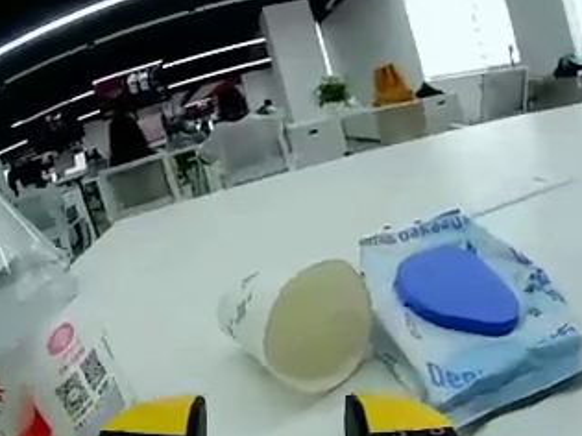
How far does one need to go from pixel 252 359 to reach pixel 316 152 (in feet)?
9.183

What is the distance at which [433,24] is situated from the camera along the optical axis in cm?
361.4

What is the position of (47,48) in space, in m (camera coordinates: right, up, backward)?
(-3.005, 2.084, -3.811)

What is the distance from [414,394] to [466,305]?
2.78 inches

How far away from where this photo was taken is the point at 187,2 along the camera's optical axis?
13.912ft

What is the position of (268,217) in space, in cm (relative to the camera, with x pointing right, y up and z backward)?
(-3.6, 0.1, -62.7)

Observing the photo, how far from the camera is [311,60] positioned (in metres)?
5.088

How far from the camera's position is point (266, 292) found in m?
0.204

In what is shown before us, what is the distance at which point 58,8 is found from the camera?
10.148ft

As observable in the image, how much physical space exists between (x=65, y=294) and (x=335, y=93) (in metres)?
3.591

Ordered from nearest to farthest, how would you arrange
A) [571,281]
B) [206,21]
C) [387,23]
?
[571,281], [387,23], [206,21]

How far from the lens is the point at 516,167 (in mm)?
540

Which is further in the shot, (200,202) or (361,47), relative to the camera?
(361,47)

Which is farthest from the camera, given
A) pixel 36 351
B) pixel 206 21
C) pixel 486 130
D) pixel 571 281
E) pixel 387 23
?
pixel 206 21

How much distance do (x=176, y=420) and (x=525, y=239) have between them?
33.8cm

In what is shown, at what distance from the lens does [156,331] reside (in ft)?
1.087

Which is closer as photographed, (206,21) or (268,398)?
(268,398)

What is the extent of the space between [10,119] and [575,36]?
637.0cm

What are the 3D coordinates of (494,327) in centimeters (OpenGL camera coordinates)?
(11.8, -6.4, -19.8)

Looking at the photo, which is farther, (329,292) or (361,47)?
(361,47)

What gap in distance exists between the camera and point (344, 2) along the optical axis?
16.951 ft

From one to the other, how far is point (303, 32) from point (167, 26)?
1902 mm

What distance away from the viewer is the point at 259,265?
0.434 meters
